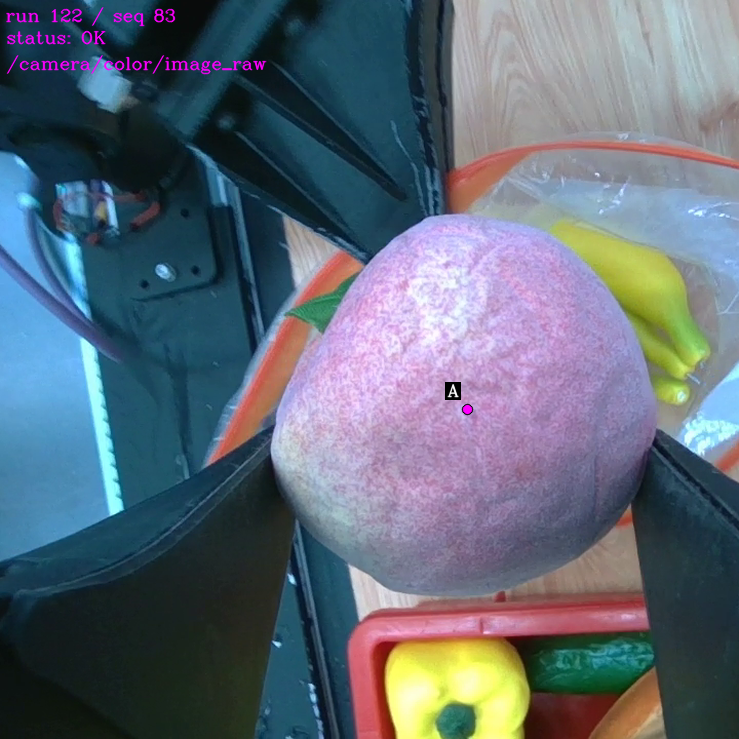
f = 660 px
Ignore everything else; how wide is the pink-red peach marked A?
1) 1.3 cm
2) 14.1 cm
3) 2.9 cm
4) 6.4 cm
4) 6.4 cm
